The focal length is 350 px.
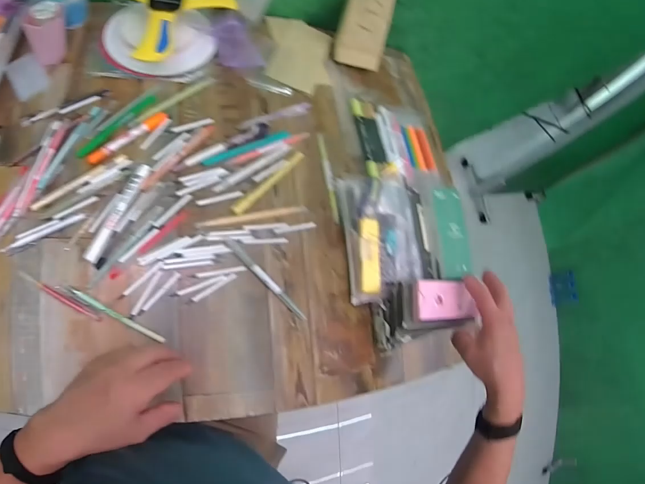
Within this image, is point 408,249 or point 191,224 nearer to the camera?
point 191,224

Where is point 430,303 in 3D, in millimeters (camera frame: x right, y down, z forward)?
(146, 82, 451)

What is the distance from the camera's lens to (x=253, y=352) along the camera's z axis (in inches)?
16.85

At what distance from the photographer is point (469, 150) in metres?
2.078

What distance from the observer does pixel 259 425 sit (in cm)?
51.4

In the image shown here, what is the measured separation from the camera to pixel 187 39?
46.7cm

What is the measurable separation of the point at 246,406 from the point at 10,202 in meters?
0.400

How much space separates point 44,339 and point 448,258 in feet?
1.843

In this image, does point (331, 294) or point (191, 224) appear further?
point (331, 294)

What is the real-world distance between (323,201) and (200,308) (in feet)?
0.773

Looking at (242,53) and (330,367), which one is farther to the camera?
(242,53)

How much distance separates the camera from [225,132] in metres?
0.490

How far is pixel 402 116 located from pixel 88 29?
0.611 metres

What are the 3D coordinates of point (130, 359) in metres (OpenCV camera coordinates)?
(-0.172, 0.115, 0.280)

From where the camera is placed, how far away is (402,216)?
528 mm

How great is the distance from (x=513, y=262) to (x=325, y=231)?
188.0 centimetres

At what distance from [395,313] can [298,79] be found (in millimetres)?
417

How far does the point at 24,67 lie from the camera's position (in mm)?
340

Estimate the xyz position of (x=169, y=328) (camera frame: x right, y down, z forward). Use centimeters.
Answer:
(-17.8, 10.8, 38.5)

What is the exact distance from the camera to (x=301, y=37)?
599 millimetres

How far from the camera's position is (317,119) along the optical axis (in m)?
0.564
